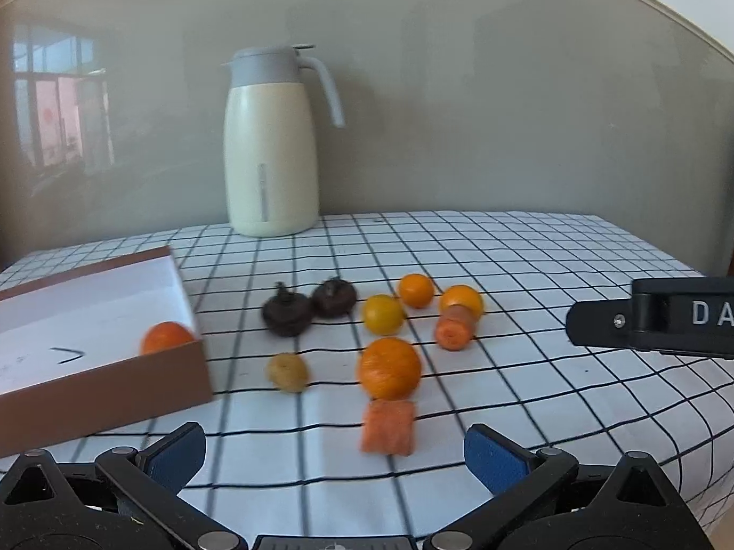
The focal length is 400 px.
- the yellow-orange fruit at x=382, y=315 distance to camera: 0.296 meters
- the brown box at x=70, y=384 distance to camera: 0.192 meters
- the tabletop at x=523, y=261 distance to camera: 0.442 meters
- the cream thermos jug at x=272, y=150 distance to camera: 0.471 meters
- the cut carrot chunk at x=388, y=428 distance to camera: 0.198 meters
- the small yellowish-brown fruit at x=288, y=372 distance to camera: 0.238 meters
